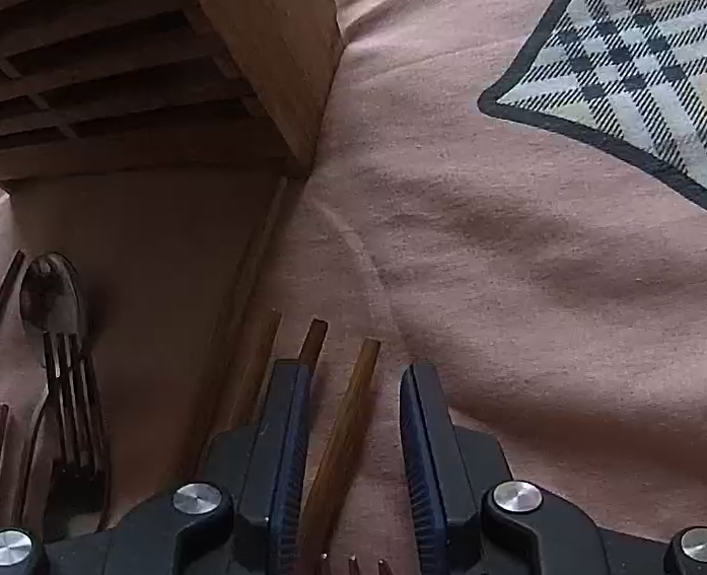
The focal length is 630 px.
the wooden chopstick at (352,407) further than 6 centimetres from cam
Yes.
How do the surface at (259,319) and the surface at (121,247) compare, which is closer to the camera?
The surface at (259,319).
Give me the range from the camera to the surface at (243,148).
17.3 centimetres.
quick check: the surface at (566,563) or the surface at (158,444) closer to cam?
The surface at (566,563).
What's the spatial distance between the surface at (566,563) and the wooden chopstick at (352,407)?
7.6 centimetres.
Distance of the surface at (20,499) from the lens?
15.6 centimetres.
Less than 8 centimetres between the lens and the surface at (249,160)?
No.
